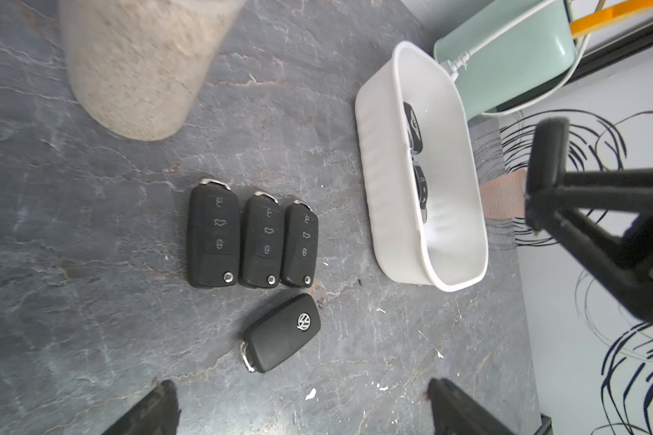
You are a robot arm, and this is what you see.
In this image, the depth of the black car key at [214, 205] is roughly 17.6 cm.
In the plane at right angles to the fingers, the tool must move to align with the black car key at [214, 205] by 5.8 cm to the left and 2.8 cm up.
Along the gripper's pointing direction, the white storage box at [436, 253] lies ahead of the fingertips by 25.8 cm.
The side-to-side move that centers the gripper on the white storage box is 18.5 cm to the right.
